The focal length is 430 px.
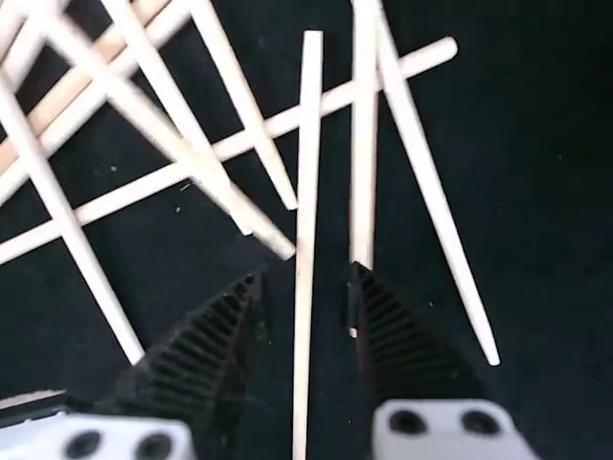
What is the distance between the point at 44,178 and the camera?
136mm

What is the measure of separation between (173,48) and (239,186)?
1.74 inches

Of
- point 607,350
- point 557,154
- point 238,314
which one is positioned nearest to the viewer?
point 238,314

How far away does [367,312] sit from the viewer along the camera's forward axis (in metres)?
0.111

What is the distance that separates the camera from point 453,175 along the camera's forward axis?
140 millimetres

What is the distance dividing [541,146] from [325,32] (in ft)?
0.248

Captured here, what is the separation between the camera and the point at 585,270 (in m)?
0.156

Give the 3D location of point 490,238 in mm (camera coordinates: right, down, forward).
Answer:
(65, 5, 150)

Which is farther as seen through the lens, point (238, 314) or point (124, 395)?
point (238, 314)

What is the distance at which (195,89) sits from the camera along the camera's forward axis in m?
0.128

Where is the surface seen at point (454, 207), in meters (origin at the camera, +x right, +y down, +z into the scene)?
(0.051, -0.005, 0.145)

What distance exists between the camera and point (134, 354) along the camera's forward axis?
165 mm

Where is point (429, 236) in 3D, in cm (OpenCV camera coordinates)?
(4.4, 0.4, 14.9)

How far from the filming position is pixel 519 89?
129mm

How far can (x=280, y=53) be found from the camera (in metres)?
0.124

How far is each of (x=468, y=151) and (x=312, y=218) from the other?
0.175 ft

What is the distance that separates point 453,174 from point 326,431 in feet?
0.400

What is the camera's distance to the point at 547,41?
0.123 metres

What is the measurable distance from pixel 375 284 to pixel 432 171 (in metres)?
0.043

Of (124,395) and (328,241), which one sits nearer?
(124,395)

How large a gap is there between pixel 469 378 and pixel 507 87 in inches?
3.39

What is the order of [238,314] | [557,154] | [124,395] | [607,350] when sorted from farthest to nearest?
[607,350], [557,154], [238,314], [124,395]
